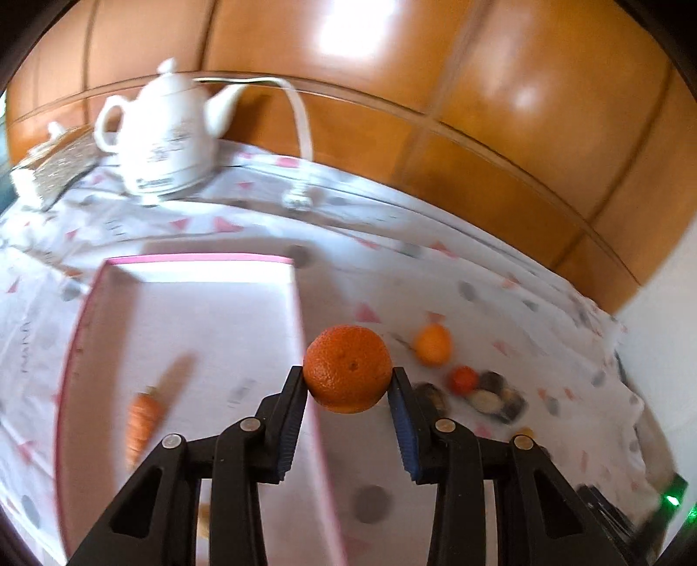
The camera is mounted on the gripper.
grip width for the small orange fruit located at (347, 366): 3.5cm
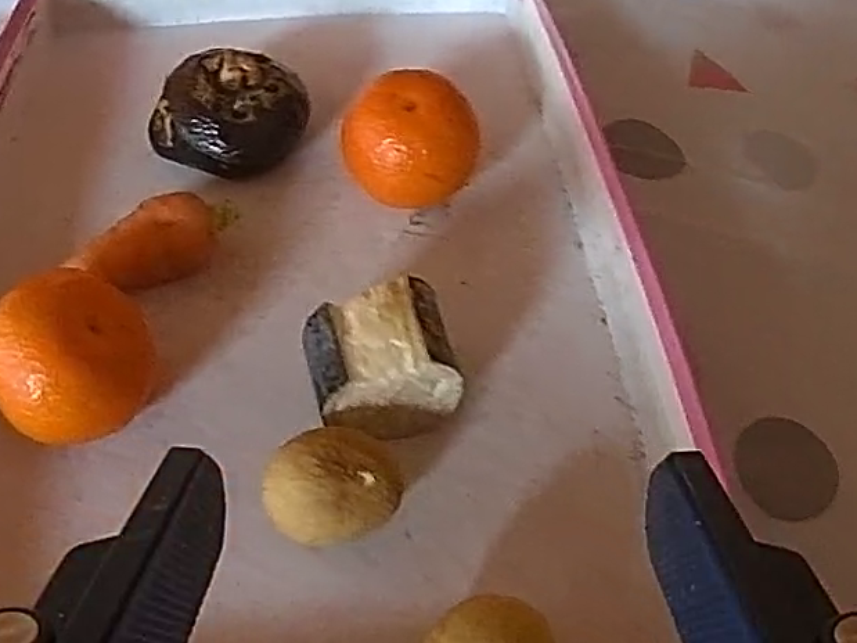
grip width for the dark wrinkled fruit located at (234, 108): 4.5cm
